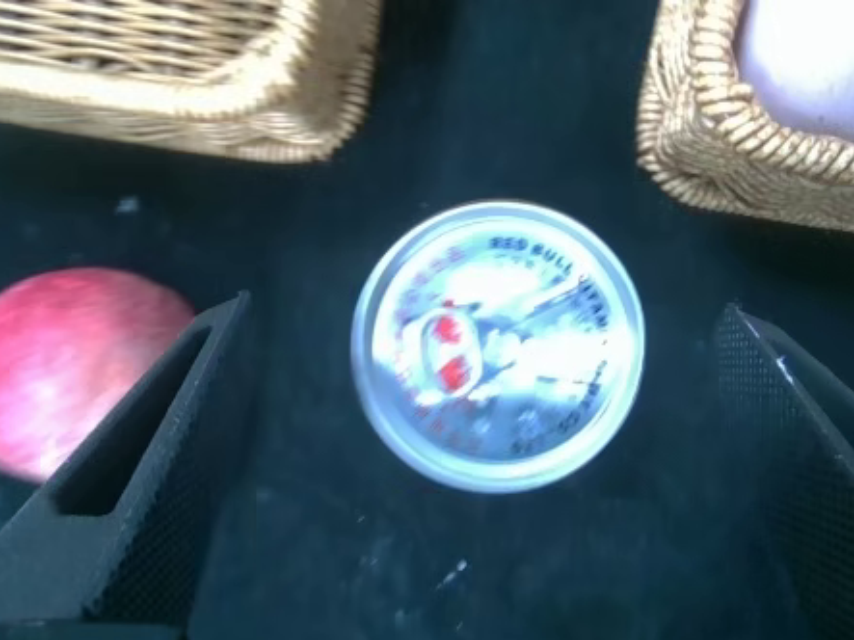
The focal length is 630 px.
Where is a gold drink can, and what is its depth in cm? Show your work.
Pixel: (498, 347)
Edges: (351, 347), (642, 347)
Apparent span = 642 - 351 = 291 px
Real span ~ 6.0 cm
Distance from the camera = focal length * real span / apparent span = 630 * 6.0 / 291 = 13.0 cm
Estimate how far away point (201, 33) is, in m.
0.210
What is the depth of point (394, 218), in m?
0.218
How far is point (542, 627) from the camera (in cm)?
22.5
